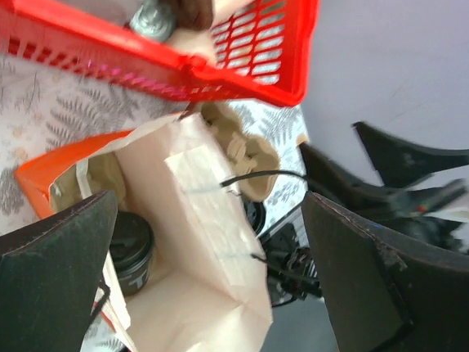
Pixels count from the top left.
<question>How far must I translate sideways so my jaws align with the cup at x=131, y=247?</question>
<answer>Left: 9.4 centimeters</answer>
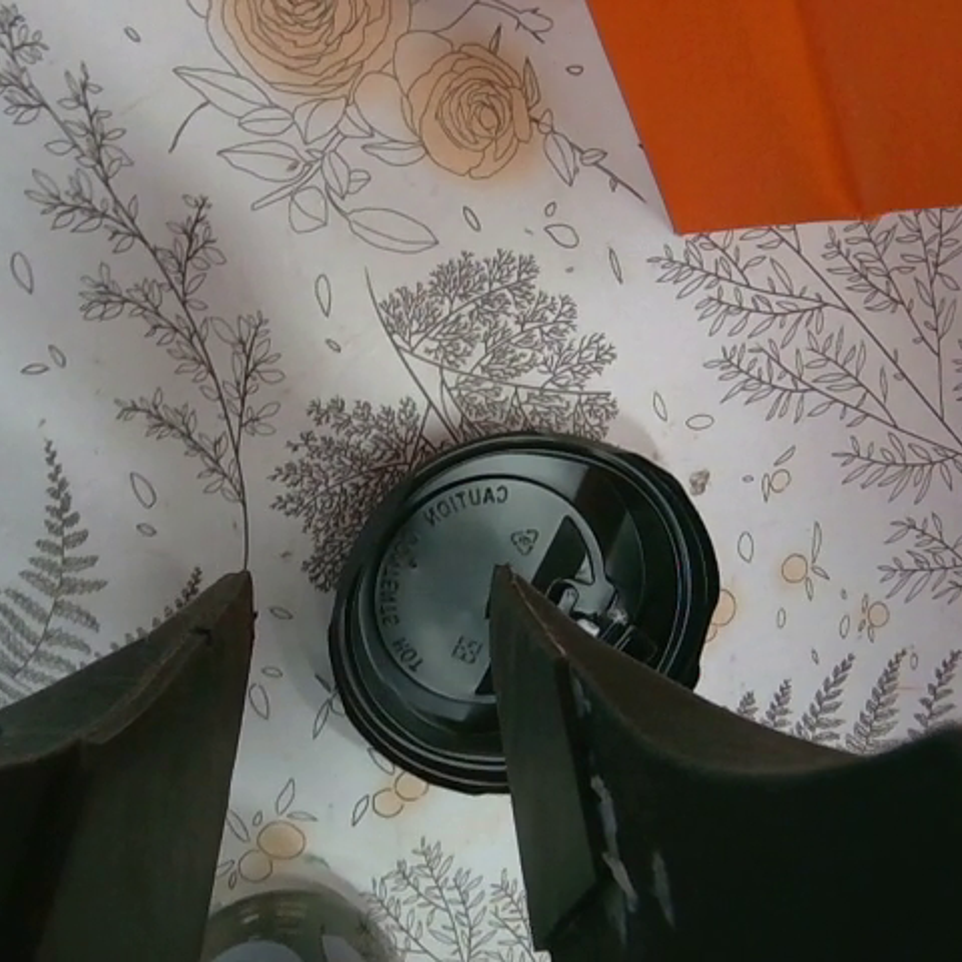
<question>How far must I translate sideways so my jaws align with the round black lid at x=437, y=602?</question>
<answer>Right: 1.6 centimeters</answer>
